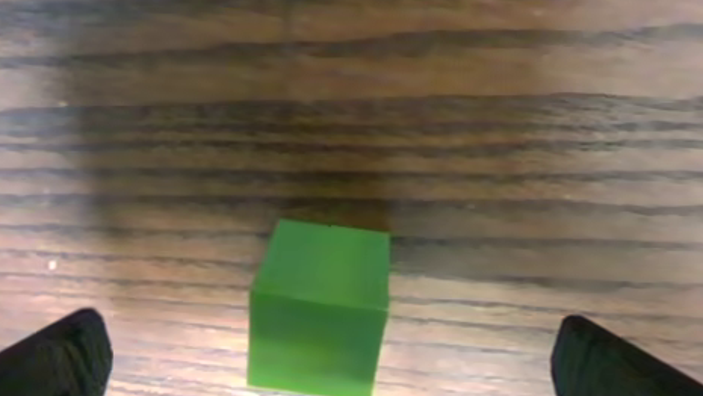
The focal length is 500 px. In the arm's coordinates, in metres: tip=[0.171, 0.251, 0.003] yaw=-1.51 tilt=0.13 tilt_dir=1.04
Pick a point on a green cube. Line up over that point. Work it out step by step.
Green cube: pixel (319, 290)
Where the gripper would land: (330, 340)
Error right in the image ≈ -0.002 m
Error up in the image ≈ 0.012 m
Image right, in the arm's axes = (cos(yaw), sin(yaw)) = (cos(-1.51), sin(-1.51)) = (0.061, -0.998)
Image up, in the arm's axes = (-sin(yaw), cos(yaw)) = (0.998, 0.061)
Move = error right * image right + error up * image up = -0.002 * (0.061, -0.998) + 0.012 * (0.998, 0.061) = (0.012, 0.003) m
Goal = tip + move = (0.171, 0.251) + (0.012, 0.003) = (0.183, 0.254) m
Distance to move = sqrt(0.012^2 + 0.003^2) = 0.012 m
Lined up to begin with (within 0.02 m)? 0.012 < 0.02, so yes
